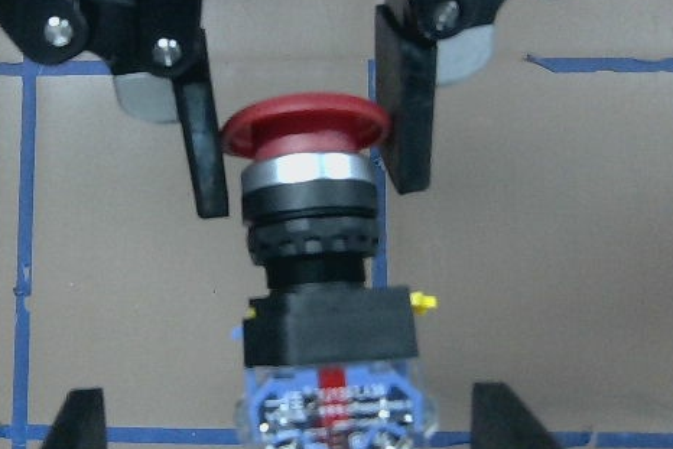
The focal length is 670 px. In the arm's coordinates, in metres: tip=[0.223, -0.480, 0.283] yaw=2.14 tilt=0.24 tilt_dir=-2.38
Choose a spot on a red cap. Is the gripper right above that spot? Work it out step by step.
Red cap: pixel (314, 121)
Going straight down, the gripper lands at: (285, 410)
Error right in the image ~ 0.008 m
Error up in the image ~ 0.068 m
Image right, in the arm's axes = (cos(yaw), sin(yaw)) = (cos(2.14), sin(2.14)) = (-0.539, 0.842)
Image up, in the arm's axes = (-sin(yaw), cos(yaw)) = (-0.842, -0.539)
Move = error right * image right + error up * image up = 0.008 * (-0.539, 0.842) + 0.068 * (-0.842, -0.539) = (-0.062, -0.030) m
New position = tip + move = (0.223, -0.480) + (-0.062, -0.030) = (0.161, -0.510) m
Length of the move = sqrt((-0.062)**2 + (-0.030)**2) = 0.069 m
Lined up (within 0.02 m)? 0.069 >= 0.02, so no
